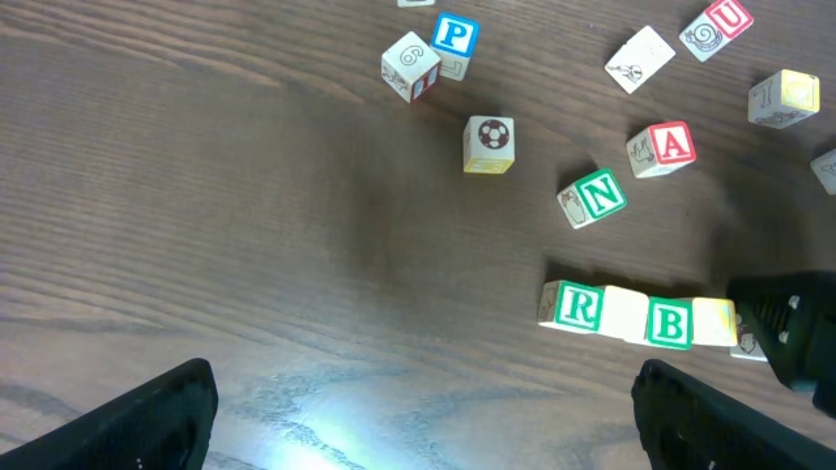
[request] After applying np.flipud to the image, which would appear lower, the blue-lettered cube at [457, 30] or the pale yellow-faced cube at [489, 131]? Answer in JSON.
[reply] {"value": "the blue-lettered cube"}
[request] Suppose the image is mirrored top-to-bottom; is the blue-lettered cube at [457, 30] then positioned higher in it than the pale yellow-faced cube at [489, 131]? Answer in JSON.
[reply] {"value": "no"}
